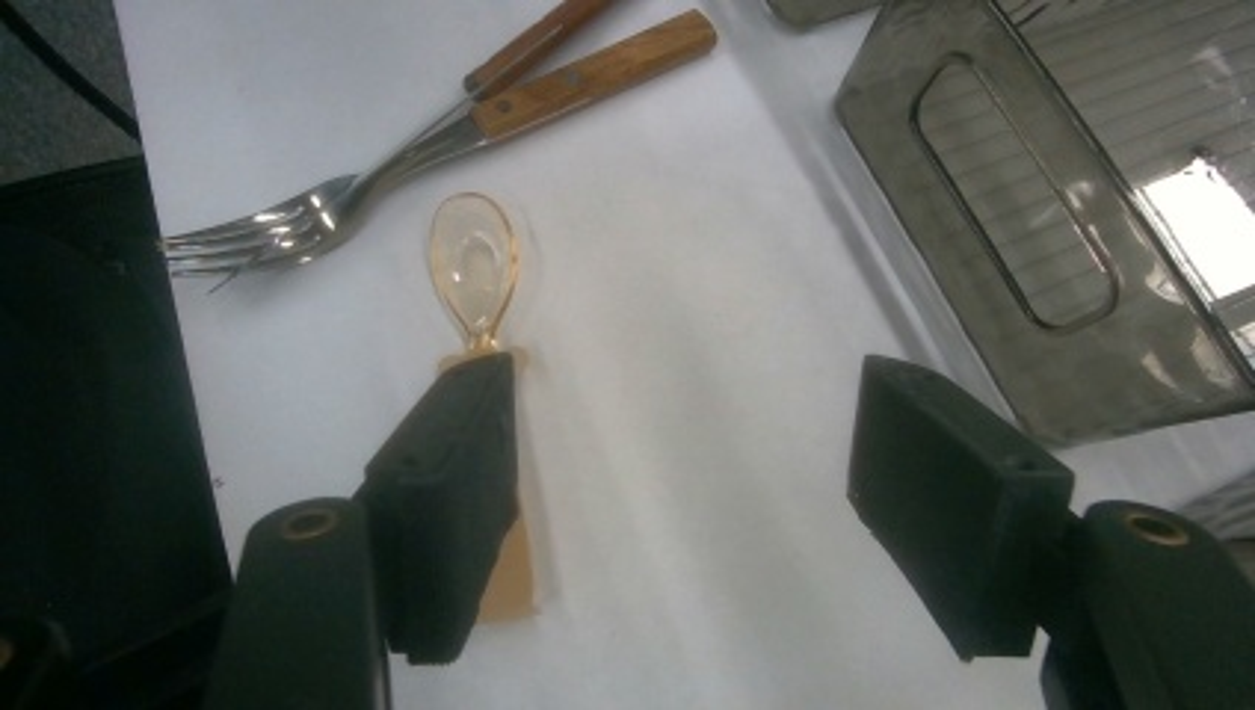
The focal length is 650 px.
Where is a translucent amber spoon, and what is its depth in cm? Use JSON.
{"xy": [472, 232], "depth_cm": 21.8}
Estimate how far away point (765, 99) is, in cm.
24.4
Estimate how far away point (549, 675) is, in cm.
18.0
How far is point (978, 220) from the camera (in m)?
0.196
